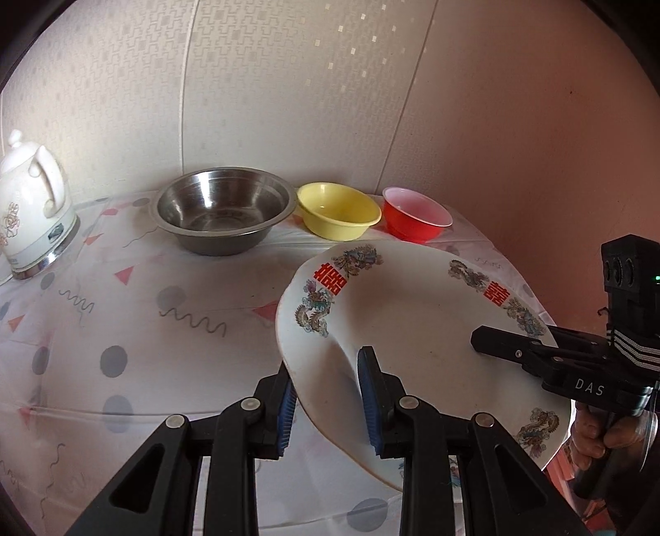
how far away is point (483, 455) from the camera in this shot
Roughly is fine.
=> ~2 in
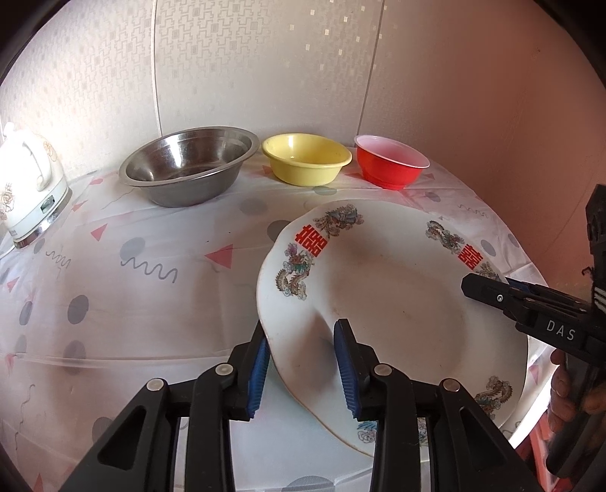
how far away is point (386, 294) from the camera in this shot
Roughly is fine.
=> ~7 in
